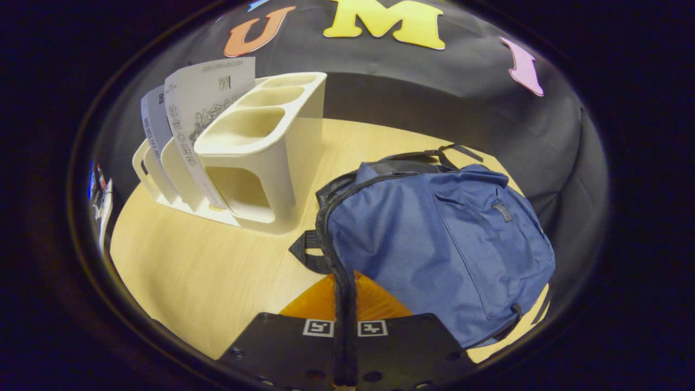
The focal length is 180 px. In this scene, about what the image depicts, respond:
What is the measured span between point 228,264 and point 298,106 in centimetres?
25.4

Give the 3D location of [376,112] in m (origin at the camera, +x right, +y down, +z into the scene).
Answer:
(0.105, -0.372, 0.500)

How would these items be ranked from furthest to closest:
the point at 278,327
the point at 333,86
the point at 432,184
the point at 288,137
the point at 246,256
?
the point at 333,86, the point at 432,184, the point at 246,256, the point at 288,137, the point at 278,327

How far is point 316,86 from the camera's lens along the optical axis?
0.206 metres

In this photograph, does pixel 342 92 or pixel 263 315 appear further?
pixel 342 92

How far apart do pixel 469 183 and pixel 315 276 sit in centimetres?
31.9

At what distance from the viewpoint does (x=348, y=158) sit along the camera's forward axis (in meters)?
0.390

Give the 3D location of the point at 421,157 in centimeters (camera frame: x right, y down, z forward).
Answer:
(19.2, -15.6, 39.9)

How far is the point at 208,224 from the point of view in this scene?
24.3cm

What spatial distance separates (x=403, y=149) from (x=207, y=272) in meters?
0.532

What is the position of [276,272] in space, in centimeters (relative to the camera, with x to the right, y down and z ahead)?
(-8.9, 9.0, 21.1)

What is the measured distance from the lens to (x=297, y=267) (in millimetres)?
218

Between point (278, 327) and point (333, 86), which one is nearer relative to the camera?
point (278, 327)

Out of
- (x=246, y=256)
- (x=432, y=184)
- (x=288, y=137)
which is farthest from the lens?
(x=432, y=184)

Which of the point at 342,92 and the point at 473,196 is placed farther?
the point at 342,92

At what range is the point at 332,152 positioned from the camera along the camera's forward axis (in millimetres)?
403

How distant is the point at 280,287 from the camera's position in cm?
19.9

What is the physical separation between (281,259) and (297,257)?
24 millimetres

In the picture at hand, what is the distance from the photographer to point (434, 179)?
260 mm

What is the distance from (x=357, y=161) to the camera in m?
0.385

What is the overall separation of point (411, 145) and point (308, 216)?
1.291 feet

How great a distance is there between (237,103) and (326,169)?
0.231 metres

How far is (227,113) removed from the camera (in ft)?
0.507
